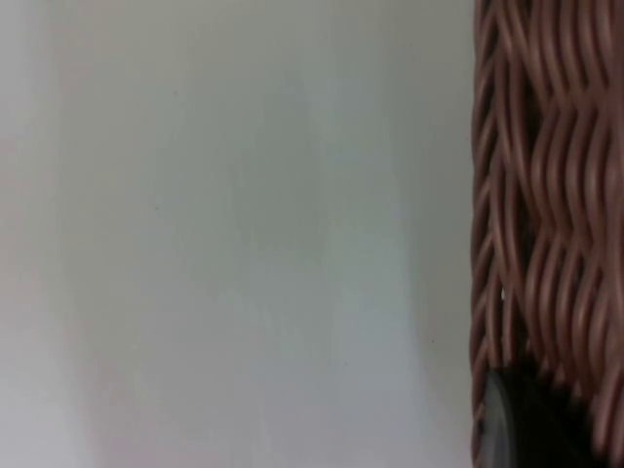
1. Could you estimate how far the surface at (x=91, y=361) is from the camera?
21.5 centimetres
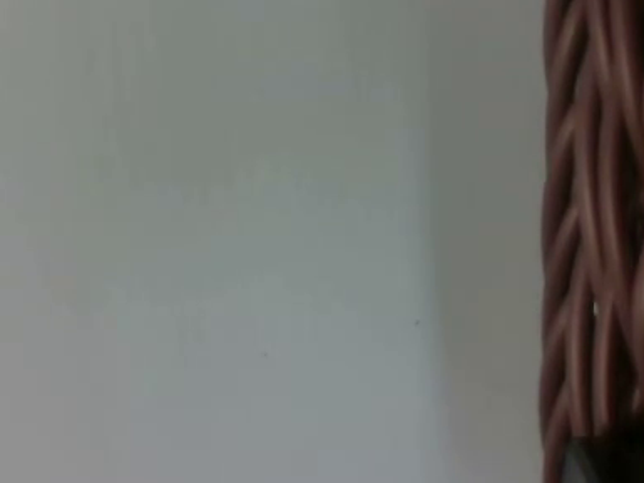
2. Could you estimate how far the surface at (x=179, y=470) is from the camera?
24.1 centimetres
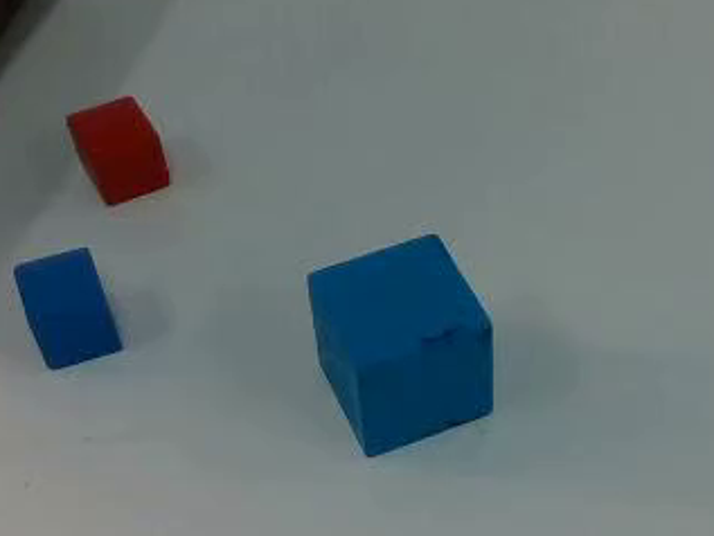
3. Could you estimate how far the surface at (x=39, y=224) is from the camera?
57.9 centimetres
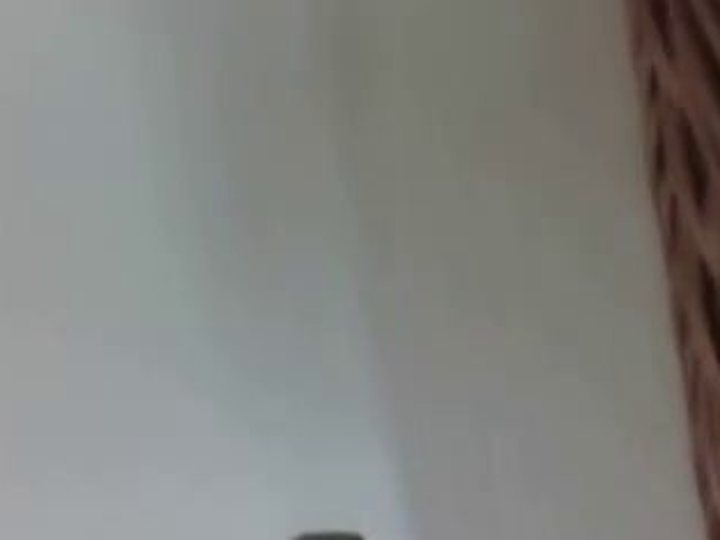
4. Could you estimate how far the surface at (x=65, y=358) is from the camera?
19.9 centimetres
